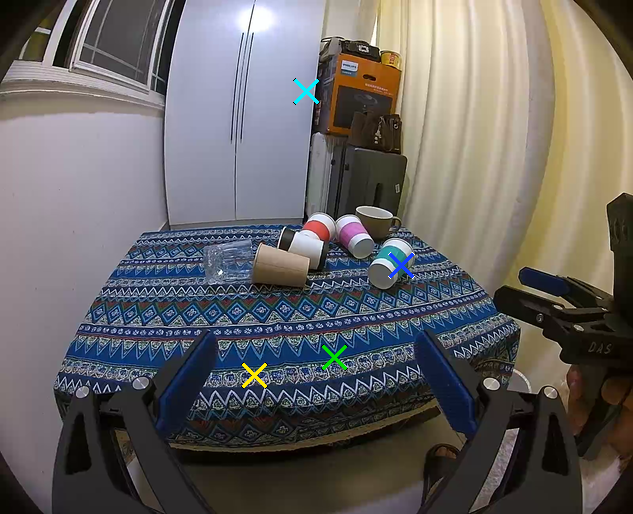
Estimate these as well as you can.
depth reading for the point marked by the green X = 293 millimeters
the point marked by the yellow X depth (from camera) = 256 millimeters
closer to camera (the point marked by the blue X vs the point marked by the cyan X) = the point marked by the blue X
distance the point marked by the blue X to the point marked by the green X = 217 millimeters
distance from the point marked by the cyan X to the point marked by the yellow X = 1644 millimeters
